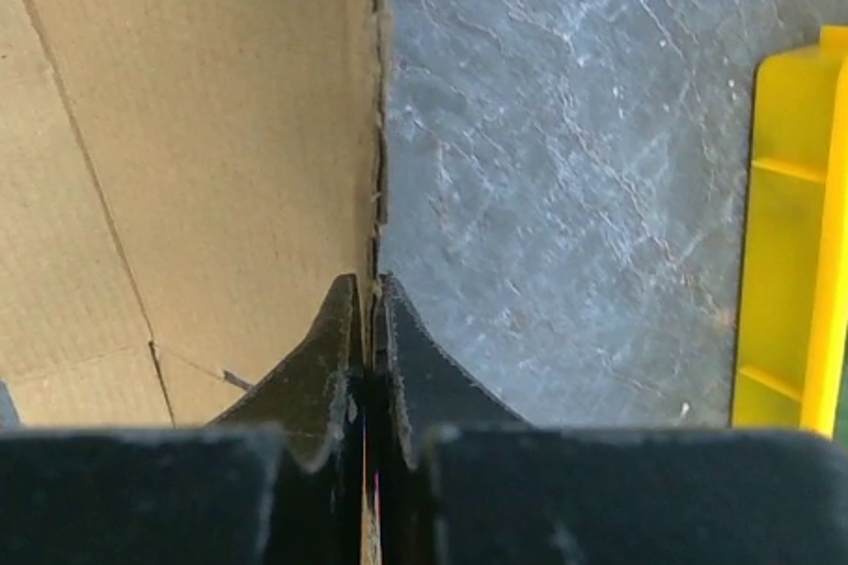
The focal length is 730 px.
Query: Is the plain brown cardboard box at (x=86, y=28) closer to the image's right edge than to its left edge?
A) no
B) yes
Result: A) no
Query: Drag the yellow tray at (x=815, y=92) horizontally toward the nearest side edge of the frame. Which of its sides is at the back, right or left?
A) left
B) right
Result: A) left
